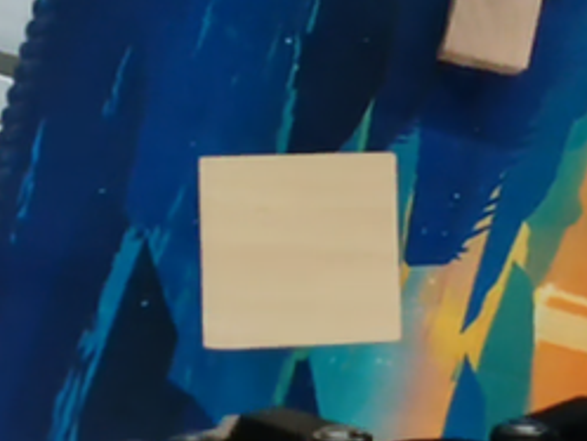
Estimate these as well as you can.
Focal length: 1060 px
- Turning the camera which way, right or left, would succeed in moving the tiny cube near (493,5) toward the centre of the frame?
- right
- A tool is carried from the block near (295,208) straight over to the tiny cube near (493,5). Does it head left or right in the picture?
- right
- Suppose the tiny cube near (493,5) and the block near (295,208) traded containers that were each made to measure. Which would end up not fitting, the tiny cube near (493,5) or the block near (295,208)?
- the block
